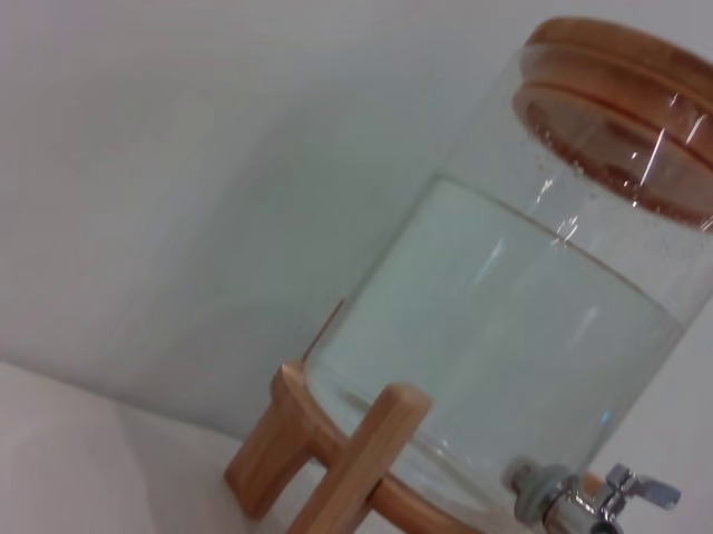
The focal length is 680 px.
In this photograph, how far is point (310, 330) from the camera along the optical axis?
507 mm

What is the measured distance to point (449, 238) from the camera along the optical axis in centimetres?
31.2

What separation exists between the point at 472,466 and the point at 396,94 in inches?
10.24

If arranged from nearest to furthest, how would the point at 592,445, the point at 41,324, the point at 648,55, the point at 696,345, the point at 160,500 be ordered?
the point at 648,55 < the point at 592,445 < the point at 160,500 < the point at 41,324 < the point at 696,345

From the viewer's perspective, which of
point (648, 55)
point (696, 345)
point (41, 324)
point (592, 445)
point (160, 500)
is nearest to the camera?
point (648, 55)

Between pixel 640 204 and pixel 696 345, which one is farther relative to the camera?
pixel 696 345

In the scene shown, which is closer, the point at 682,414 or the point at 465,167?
the point at 465,167

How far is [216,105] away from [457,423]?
0.805ft

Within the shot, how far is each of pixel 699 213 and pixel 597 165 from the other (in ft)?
0.16

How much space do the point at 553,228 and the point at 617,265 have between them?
0.03 meters

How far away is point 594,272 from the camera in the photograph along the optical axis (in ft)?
0.96

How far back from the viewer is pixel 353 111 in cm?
45.7

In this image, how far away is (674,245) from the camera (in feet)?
0.99

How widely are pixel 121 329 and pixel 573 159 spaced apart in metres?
0.30

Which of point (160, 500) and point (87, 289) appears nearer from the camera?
point (160, 500)

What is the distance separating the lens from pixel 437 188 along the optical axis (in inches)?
13.03

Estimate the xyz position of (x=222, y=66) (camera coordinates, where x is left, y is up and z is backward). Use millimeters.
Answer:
(78, 125, -417)

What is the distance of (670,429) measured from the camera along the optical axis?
698 mm

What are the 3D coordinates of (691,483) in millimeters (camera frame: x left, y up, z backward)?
(-374, -234, -750)

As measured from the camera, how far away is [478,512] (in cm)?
31.4

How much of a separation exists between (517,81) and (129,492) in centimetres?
29.7

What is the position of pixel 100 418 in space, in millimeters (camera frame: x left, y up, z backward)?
(153, -91, -421)

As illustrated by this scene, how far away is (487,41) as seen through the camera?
1.550 ft
